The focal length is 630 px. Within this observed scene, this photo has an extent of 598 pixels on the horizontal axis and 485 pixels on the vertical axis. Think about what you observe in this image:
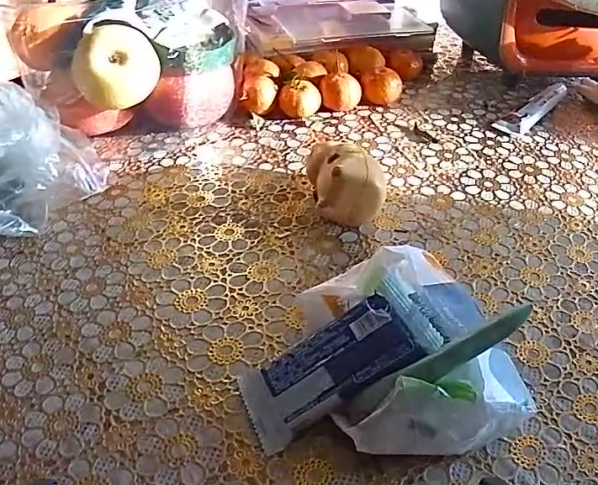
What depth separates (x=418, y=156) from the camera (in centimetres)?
50.2

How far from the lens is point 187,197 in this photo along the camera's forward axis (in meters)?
0.46

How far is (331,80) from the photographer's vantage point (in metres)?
0.54

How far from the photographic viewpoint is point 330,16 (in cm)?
61.0

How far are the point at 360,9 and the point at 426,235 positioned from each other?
30.1cm

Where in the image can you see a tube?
[529, 111]

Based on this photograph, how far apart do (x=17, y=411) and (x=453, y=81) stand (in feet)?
1.67

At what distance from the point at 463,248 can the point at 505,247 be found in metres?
0.03

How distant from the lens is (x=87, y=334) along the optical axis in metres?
0.35

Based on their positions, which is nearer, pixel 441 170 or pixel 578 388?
pixel 578 388

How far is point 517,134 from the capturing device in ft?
1.76

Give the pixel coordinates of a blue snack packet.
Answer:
(336, 367)

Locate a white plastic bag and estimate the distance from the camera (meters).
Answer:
(432,401), 0.270 meters

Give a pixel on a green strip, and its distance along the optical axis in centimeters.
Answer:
(470,346), 27.5 centimeters

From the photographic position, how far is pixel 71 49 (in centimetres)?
47.0

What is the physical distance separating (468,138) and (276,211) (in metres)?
0.20

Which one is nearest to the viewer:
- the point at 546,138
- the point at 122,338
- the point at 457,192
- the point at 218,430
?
the point at 218,430

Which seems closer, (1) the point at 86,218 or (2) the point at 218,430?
(2) the point at 218,430

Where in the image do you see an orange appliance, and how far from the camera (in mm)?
[563, 27], 573 mm

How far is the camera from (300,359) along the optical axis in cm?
30.8

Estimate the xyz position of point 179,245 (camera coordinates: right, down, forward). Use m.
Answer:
(-0.079, 0.001, 0.415)

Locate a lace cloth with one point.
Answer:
[24,380]

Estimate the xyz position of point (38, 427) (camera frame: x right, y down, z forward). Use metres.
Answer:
(-0.137, 0.094, 0.301)
